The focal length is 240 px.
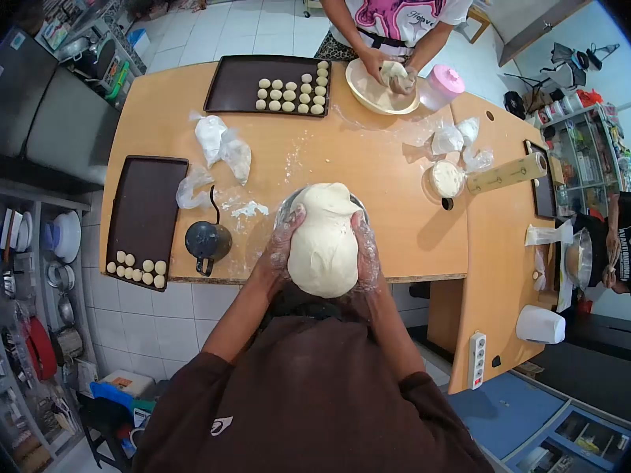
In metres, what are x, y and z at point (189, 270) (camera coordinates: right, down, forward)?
(-0.339, 0.088, 0.587)

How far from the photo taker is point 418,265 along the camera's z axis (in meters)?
0.67

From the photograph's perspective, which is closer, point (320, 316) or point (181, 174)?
point (320, 316)

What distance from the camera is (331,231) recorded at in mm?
315

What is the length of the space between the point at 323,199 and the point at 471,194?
2.076 feet

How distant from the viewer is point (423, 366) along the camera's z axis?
34.8cm

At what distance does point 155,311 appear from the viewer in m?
1.21

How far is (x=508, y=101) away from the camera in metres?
1.65

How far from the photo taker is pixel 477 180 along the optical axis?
644mm

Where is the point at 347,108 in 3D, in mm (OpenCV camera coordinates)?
(96, -393, 667)

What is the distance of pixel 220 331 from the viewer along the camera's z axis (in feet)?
1.12

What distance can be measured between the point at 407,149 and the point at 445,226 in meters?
0.27

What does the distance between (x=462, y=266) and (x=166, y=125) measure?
100.8 cm

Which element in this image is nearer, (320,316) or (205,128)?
(320,316)

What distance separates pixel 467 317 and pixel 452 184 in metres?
0.45

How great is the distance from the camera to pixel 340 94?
661mm

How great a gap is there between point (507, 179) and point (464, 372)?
0.68 m

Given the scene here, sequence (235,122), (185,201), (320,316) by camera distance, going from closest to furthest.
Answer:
(320,316) < (185,201) < (235,122)

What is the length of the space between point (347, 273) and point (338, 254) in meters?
0.03

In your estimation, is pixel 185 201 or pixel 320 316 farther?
pixel 185 201

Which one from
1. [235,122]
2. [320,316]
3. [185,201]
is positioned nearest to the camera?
[320,316]

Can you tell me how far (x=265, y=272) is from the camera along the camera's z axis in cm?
37.9

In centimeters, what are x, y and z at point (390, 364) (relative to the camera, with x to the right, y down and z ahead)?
(12.4, 20.9, 34.6)
